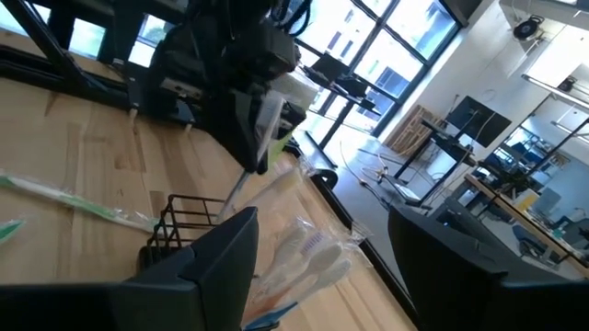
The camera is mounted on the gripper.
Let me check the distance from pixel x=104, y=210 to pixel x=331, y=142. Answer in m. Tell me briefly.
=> Somewhere around 3.75 m.
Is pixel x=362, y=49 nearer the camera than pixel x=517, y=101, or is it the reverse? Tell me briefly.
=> Should be pixel x=362, y=49.
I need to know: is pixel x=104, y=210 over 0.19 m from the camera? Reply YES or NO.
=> YES
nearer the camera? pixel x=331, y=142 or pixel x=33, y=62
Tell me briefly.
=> Should be pixel x=33, y=62.
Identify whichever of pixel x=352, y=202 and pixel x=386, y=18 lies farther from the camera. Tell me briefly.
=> Pixel x=386, y=18, by depth.
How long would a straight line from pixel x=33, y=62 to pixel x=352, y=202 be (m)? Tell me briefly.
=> Looks like 2.70 m.
